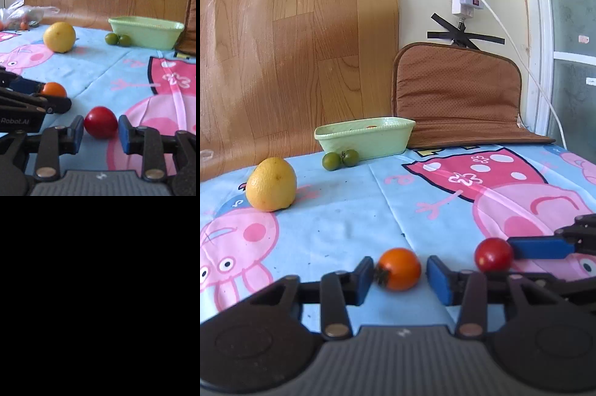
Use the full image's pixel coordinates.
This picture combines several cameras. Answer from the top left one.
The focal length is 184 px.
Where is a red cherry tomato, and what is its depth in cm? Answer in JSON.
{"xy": [101, 122], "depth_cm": 15.3}
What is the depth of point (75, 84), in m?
0.247
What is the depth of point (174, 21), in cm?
47.5
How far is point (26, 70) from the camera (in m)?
0.294
